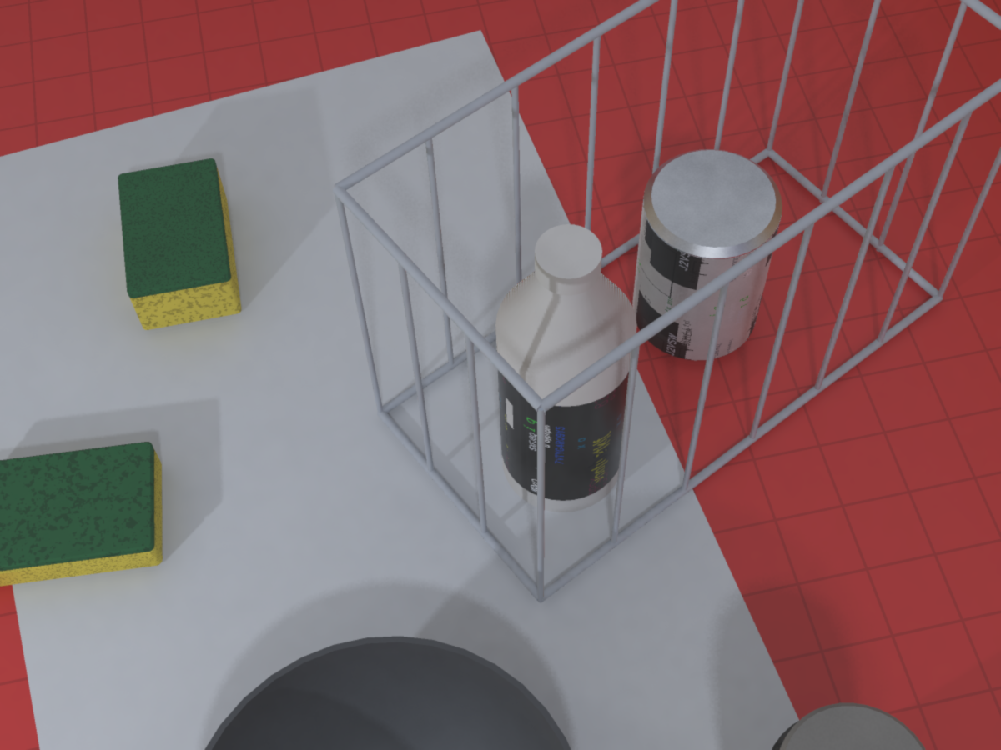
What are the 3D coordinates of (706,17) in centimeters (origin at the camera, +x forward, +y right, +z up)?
(96.7, 14.2, 24.7)

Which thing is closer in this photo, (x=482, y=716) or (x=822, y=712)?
(x=822, y=712)

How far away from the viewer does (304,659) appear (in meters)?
0.656

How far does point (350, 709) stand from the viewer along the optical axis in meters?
0.688

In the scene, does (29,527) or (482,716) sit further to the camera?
(29,527)

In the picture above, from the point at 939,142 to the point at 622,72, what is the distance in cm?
21.2

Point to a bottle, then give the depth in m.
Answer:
(550, 352), 0.648 m

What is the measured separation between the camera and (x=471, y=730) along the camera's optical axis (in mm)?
685

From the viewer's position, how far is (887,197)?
0.883 meters

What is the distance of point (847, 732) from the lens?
56.6cm

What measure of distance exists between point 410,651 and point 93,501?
20.8cm

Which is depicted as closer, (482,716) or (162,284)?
(482,716)

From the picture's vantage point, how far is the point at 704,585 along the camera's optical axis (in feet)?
2.457

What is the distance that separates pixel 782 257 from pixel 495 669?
1.131ft

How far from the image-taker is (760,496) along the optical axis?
30.56 inches

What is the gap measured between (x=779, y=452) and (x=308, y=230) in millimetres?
322

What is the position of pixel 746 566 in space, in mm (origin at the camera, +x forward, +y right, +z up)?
(755, 133, -103)

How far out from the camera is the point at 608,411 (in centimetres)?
69.1
